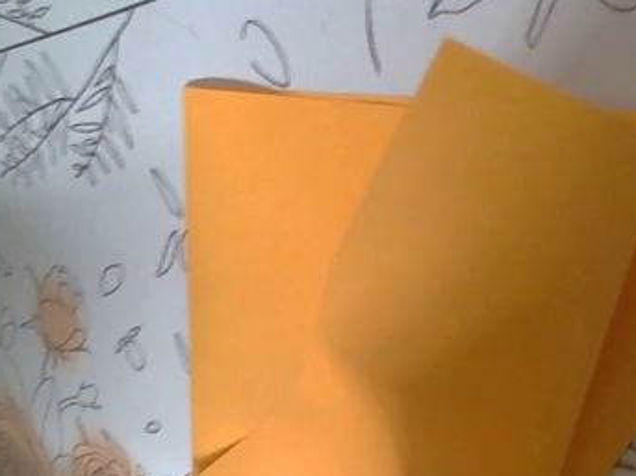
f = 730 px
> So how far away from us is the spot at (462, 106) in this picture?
7.6 cm.
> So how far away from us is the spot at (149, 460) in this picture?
13.5 cm.
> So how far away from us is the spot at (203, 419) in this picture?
12.1 cm.
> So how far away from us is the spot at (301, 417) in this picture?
10.3 cm.
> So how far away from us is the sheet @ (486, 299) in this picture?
7.7 cm.
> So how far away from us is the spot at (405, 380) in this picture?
8.6 cm.
